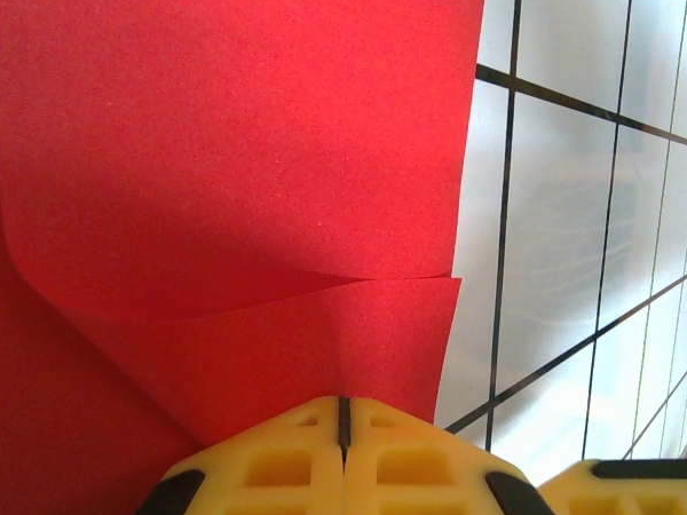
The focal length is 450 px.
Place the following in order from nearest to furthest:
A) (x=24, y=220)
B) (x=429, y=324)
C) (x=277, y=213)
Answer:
(x=24, y=220) → (x=277, y=213) → (x=429, y=324)

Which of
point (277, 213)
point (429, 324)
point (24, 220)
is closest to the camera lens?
point (24, 220)

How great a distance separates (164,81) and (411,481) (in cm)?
7.2

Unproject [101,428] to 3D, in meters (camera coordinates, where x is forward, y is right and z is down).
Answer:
(0.063, -0.034, 0.024)

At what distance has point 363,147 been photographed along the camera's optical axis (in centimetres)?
9.3

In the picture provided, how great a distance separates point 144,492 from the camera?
0.069 m

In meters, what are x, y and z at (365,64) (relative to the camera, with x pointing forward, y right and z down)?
(0.090, 0.004, -0.039)

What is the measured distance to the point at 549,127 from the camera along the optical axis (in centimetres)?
15.2

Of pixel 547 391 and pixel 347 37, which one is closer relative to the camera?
pixel 347 37

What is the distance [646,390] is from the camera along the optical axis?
31.0 centimetres

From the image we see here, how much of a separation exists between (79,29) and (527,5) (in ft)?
0.409

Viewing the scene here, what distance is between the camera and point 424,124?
4.15 inches

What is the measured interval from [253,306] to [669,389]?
0.420 m

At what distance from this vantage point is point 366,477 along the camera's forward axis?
0.063 m

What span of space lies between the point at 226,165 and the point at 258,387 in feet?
0.128

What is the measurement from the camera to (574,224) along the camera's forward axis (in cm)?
17.9

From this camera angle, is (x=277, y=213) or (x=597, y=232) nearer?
(x=277, y=213)

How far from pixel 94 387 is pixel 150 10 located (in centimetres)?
5.2

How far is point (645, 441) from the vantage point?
32.8 centimetres

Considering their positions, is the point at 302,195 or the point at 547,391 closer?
the point at 302,195

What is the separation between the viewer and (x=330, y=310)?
0.091 m

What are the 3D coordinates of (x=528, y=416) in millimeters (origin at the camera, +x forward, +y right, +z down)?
(172, 70, 60)
